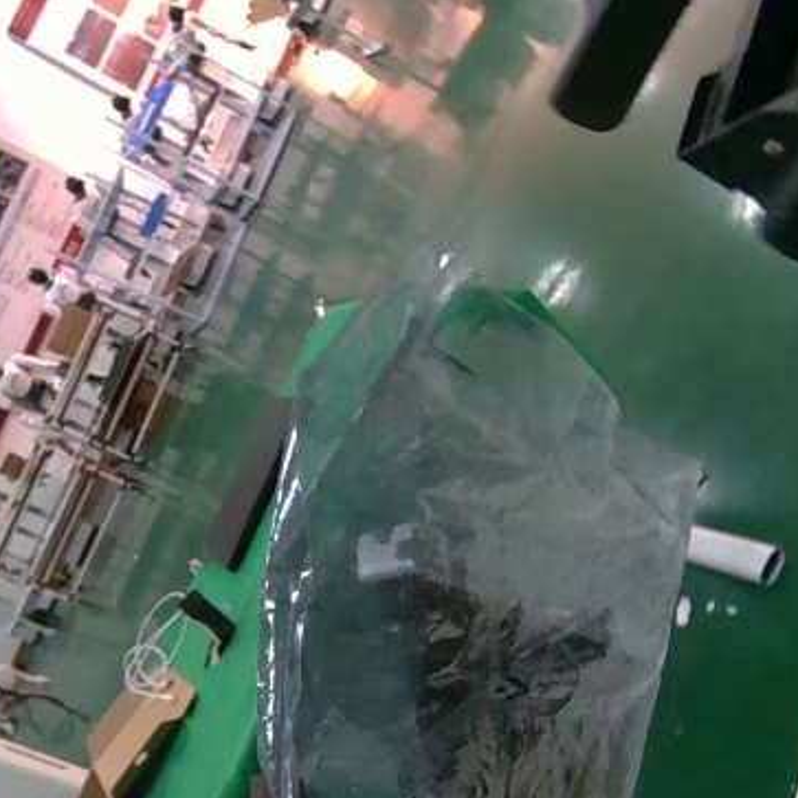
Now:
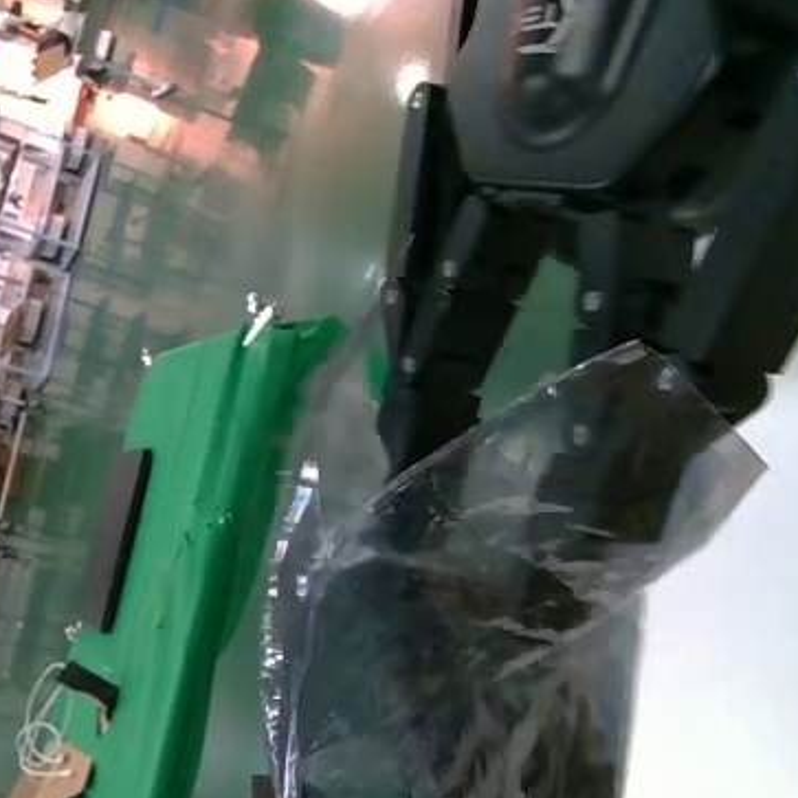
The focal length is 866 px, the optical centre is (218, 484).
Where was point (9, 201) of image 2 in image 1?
[200, 143]
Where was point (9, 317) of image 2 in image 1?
[179, 258]
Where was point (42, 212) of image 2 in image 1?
[230, 159]
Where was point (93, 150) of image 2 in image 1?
[291, 103]
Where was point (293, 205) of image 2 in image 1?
[491, 184]
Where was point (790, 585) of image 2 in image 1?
out of view
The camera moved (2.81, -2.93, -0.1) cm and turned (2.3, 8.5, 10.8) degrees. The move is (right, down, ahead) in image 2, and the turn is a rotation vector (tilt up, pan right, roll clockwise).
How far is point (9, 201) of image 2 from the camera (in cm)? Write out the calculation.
Match in image 1: (200, 143)
Lens distortion: small
Corrected for the turn = (200, 143) rotated by (-2.3, -8.5, -10.8) degrees = (11, 198)
Parallax in y = 198 - 201 = -3 px, too small to triangulate
Depth ≈ 820.9 cm
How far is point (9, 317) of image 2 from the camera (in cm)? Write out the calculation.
Match in image 1: (179, 258)
Lens distortion: small
Corrected for the turn = (179, 258) rotated by (-2.3, -8.5, -10.8) degrees = (11, 314)
Parallax in y = 314 - 317 = -3 px, too small to triangulate
Depth ≈ 802.0 cm
